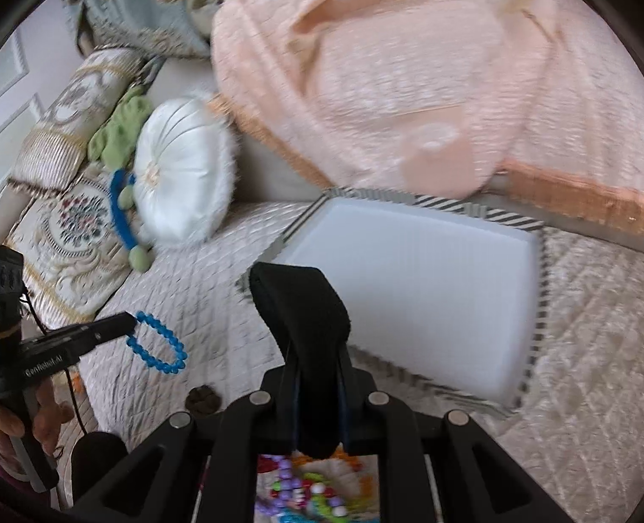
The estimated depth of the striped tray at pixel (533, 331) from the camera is 16.9 cm.
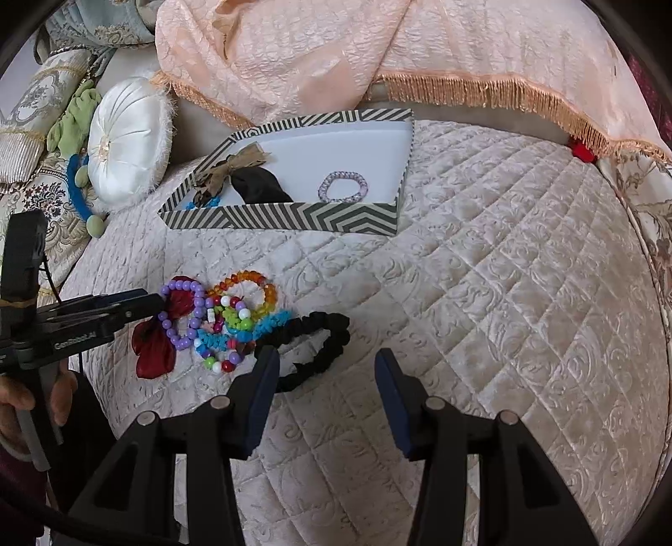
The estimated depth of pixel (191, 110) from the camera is 45.3 cm.
